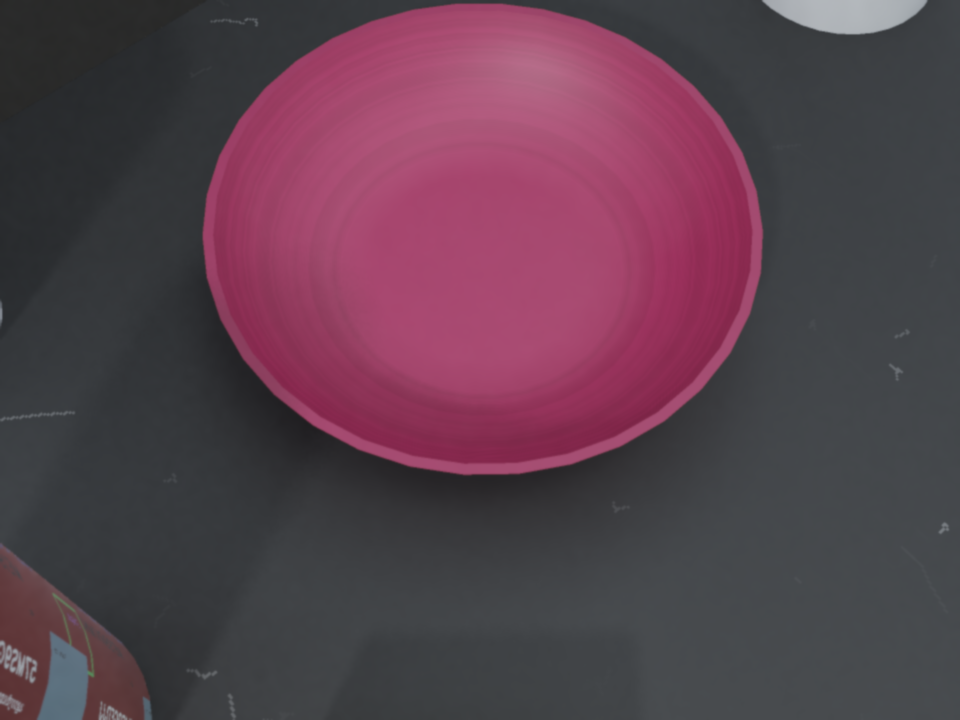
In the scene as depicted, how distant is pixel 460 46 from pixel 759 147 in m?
0.109

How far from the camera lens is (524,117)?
380mm

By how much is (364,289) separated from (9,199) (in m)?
0.125

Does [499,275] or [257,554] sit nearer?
[257,554]

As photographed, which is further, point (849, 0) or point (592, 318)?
point (849, 0)

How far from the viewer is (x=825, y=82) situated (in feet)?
1.320

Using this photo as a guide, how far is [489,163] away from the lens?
1.243ft

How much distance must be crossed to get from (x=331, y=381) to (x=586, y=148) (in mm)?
120

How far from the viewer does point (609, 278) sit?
36.0 centimetres

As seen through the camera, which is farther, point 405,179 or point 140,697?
point 405,179

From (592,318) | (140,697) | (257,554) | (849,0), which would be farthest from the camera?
(849,0)

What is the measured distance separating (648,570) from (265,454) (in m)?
0.118

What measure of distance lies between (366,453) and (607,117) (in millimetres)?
138

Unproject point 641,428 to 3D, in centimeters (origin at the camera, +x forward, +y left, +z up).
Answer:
(30.4, -4.4, -1.9)

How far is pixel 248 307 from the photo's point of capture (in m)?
0.328

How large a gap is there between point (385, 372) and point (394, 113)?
0.307 ft

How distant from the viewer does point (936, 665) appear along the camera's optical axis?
311 millimetres

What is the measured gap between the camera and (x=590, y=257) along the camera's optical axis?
1.191ft

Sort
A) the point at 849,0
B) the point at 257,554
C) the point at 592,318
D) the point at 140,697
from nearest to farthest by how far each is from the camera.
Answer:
the point at 140,697
the point at 257,554
the point at 592,318
the point at 849,0

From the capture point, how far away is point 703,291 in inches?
13.40

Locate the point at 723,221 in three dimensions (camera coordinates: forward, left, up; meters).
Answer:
(0.345, -0.075, 0.043)

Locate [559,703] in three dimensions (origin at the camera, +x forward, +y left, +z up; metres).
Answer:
(0.304, -0.022, -0.093)

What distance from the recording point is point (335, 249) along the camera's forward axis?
361mm
